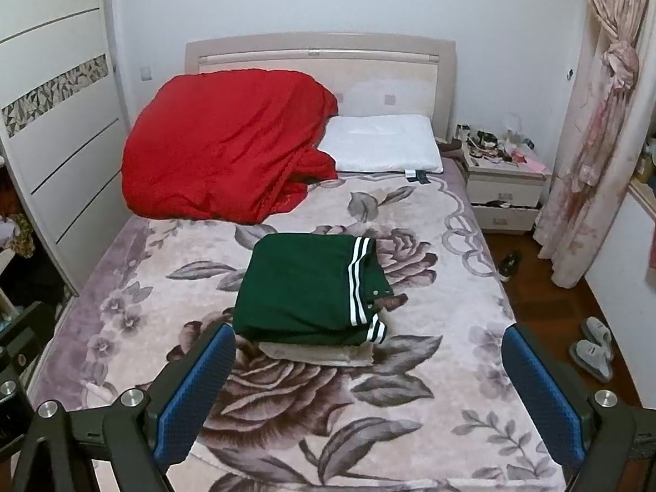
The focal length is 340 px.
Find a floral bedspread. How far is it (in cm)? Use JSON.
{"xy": [412, 462], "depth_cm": 69.1}
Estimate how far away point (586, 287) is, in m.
2.041
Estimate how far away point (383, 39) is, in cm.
153.4
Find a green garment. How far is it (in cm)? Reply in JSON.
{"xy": [329, 309], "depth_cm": 85.6}
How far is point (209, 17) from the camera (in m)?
1.419
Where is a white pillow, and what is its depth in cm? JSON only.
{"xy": [377, 143], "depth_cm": 174.5}
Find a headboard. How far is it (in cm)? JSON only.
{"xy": [375, 73], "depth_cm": 163.3}
